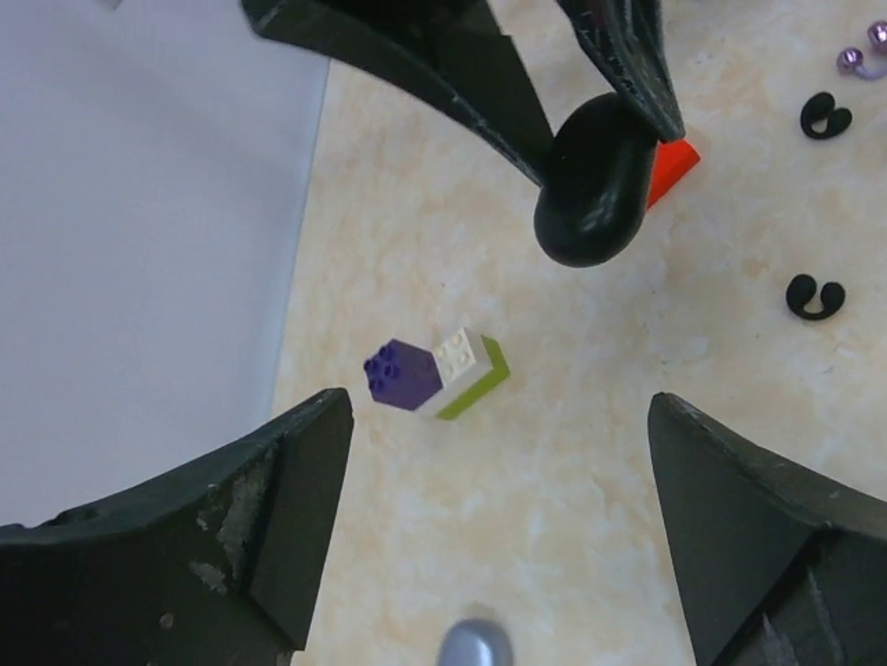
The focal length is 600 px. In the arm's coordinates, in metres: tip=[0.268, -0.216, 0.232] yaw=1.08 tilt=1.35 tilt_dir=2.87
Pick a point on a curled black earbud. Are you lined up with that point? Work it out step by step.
Curled black earbud: pixel (801, 290)
Where the gripper would land if lowered straight down: (789, 496)
Gap right in the image: about 0.027 m
Gap up in the image: about 0.100 m
Image right, in the arm's axes = (cos(yaw), sin(yaw)) = (cos(1.08), sin(1.08)) = (0.471, 0.882)
Image up, in the arm's axes = (-sin(yaw), cos(yaw)) = (-0.882, 0.471)
Move = gap right * image right + gap up * image up = 0.027 * (0.471, 0.882) + 0.100 * (-0.882, 0.471) = (-0.075, 0.071) m
New position = tip + move = (0.268, -0.216) + (-0.075, 0.071) = (0.193, -0.145) m
Distance to move = sqrt((-0.075)^2 + 0.071^2) = 0.103 m
Lined up (within 0.02 m)? 0.103 >= 0.02, so no
